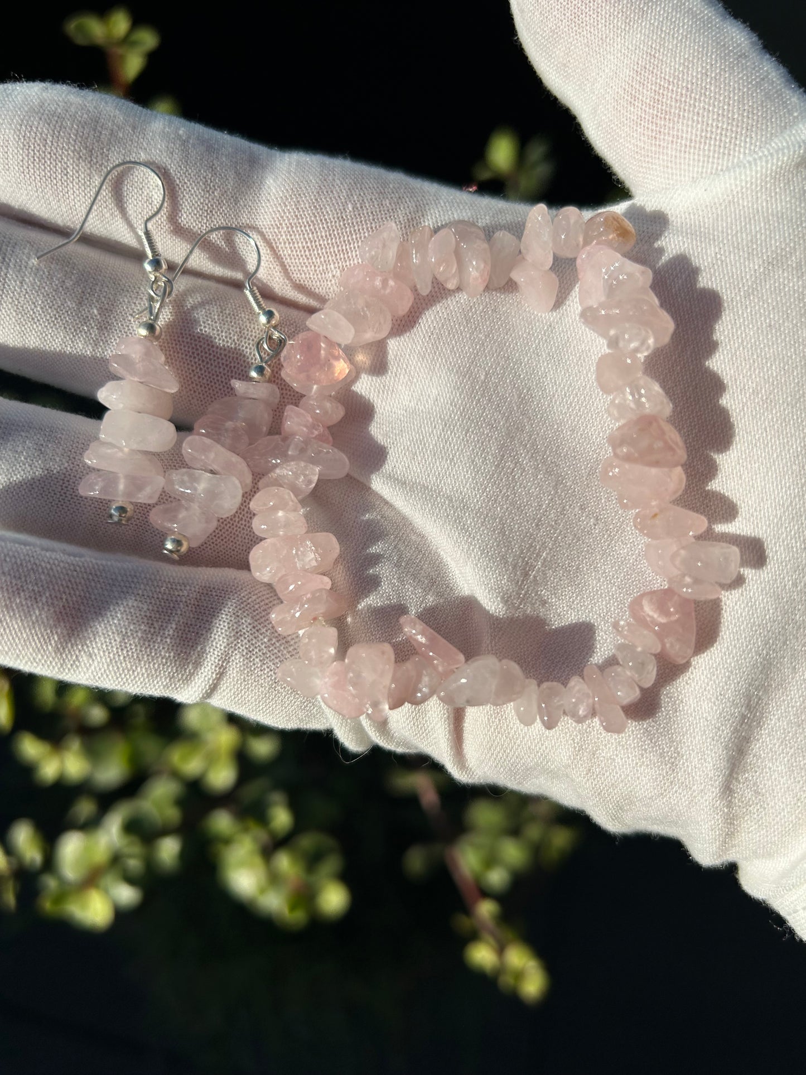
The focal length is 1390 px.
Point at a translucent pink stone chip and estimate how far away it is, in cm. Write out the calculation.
Location: (293, 556)
Edges: (249, 563), (337, 547)
Span in pixels = √((337 - 249)² + (563 - 547)²) = 89 px
Actual span ≈ 1.4 cm
Depth = focal length × actual span / span in pixels = 1390 × 1.4 / 89 = 21.9 cm
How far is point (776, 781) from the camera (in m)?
0.206
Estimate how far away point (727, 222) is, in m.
0.206
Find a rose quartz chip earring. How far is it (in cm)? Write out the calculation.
Location: (134, 389)
Edges: (125, 521), (141, 163)
Span in pixels = √((141 - 125)² + (521 - 163)²) = 358 px
Actual span ≈ 5.5 cm
Depth = focal length × actual span / span in pixels = 1390 × 5.5 / 358 = 21.4 cm
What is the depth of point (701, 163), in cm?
20.6
